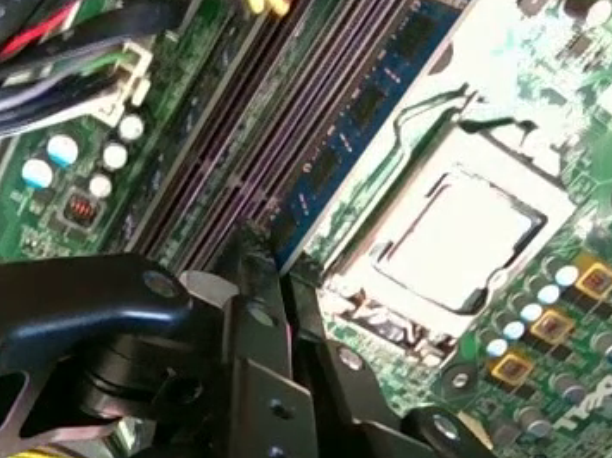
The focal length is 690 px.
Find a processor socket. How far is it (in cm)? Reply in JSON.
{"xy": [473, 212], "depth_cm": 18.7}
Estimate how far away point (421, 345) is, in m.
0.21
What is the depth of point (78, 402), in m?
0.11
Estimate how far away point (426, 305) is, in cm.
20.2
